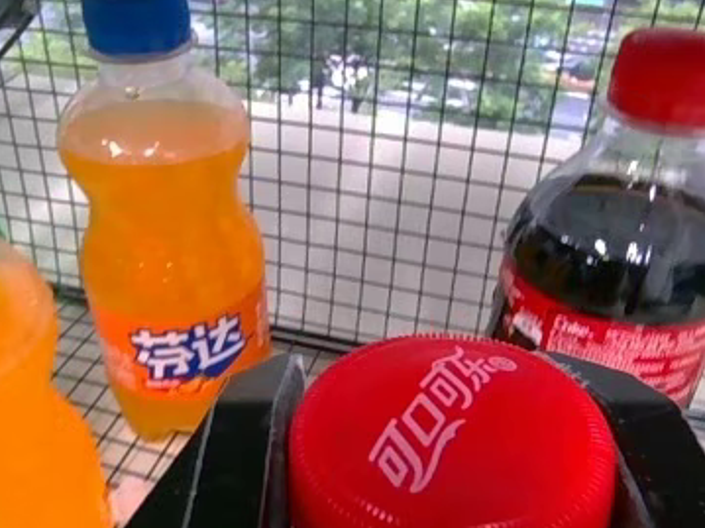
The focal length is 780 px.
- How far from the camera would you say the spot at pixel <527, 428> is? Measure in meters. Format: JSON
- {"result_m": 0.070}
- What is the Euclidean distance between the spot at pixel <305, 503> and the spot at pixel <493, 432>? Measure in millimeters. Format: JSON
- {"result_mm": 18}
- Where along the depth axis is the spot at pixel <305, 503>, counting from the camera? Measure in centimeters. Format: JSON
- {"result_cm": 6.8}
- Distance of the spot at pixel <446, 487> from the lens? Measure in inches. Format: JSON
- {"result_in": 2.5}
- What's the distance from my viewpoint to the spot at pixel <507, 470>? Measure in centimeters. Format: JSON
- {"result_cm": 6.6}
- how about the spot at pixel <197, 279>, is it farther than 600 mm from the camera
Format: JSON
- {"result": false}
